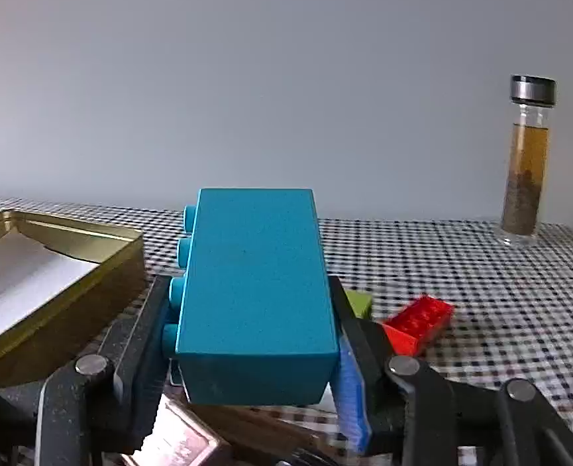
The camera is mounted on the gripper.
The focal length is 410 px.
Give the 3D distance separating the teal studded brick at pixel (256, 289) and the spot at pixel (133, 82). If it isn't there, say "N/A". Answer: 54.9 centimeters.
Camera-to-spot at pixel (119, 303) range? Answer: 32.6 centimeters.
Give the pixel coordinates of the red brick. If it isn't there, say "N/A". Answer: (418, 322)
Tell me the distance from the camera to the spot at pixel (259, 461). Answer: 19.1 centimeters.
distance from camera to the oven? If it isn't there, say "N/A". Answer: N/A
